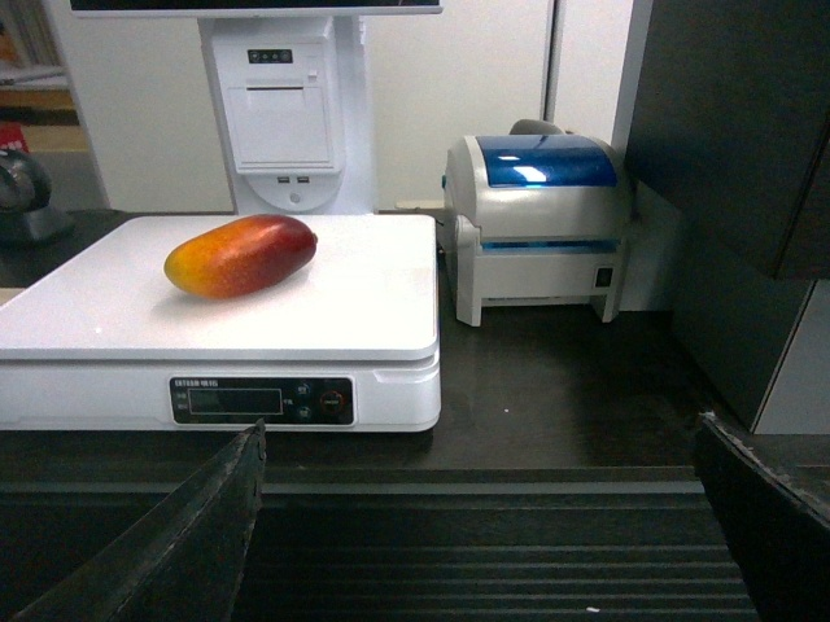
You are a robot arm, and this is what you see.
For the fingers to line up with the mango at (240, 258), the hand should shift 15.5 cm to the left.
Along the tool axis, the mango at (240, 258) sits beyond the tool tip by 29.5 cm.
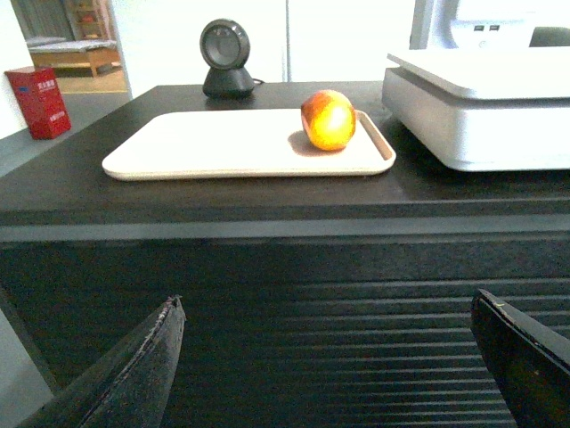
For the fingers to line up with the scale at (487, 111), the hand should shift 15.5 cm to the right.
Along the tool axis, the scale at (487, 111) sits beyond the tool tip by 22.6 cm.
